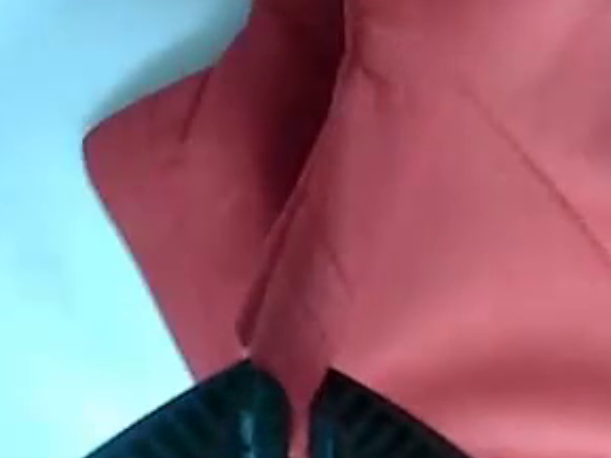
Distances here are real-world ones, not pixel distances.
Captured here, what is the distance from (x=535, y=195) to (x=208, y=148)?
0.064 metres

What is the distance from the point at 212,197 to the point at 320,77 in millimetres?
30

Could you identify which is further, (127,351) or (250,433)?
(127,351)

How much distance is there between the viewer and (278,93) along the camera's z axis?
0.176 m

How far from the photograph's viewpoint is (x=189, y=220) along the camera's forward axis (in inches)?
7.14

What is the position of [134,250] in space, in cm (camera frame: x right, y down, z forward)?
(-3.3, 0.4, 18.5)

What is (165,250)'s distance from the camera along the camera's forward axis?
0.183m

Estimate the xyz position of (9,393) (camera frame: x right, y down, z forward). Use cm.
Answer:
(-6.0, 3.3, 19.4)

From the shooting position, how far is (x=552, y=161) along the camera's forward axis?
7.30 inches

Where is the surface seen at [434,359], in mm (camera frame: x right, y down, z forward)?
(26, 26, 193)

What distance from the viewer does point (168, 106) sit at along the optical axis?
18.0 cm

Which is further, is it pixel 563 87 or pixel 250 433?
pixel 563 87

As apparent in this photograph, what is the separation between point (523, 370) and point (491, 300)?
0.017 metres

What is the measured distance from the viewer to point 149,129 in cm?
18.0

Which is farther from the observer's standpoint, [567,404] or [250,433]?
[567,404]

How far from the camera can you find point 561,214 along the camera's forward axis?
189mm

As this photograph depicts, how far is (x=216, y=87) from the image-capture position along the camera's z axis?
0.178 m

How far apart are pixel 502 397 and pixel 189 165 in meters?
0.080

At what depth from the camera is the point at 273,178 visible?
0.588 feet

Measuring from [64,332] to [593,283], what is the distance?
0.352 ft
